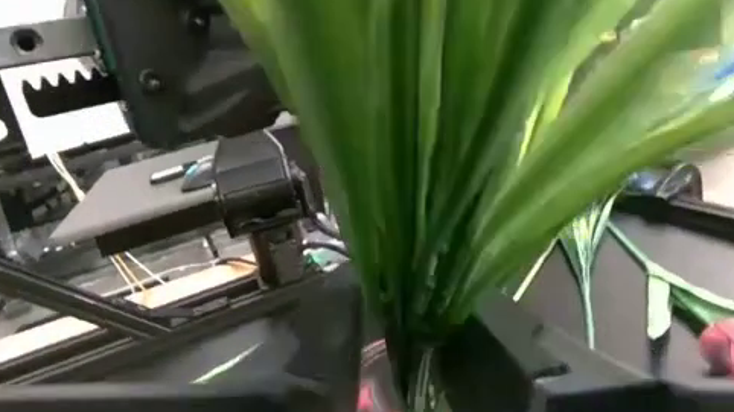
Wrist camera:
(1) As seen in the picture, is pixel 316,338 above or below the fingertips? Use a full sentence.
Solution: In the picture, pixel 316,338 is below the fingertips.
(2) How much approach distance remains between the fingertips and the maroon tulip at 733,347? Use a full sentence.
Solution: Moving straight along its axis, the tool tip reaches the level of the maroon tulip at 733,347 after 0.136 metres.
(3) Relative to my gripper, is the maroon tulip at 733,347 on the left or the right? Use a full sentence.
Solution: Relative to my fingers, the maroon tulip at 733,347 is on my right.
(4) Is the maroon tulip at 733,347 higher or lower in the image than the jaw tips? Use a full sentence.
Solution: The maroon tulip at 733,347 is lower in the image.
